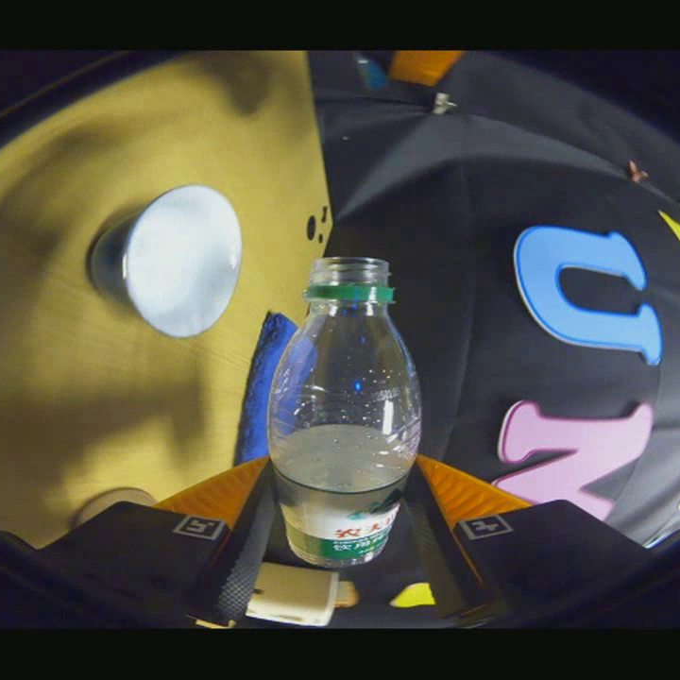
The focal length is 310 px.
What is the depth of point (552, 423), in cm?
44.5
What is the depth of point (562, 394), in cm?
45.8
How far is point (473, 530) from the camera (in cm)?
7.3
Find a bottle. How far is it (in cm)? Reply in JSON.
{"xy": [346, 385], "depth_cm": 10.5}
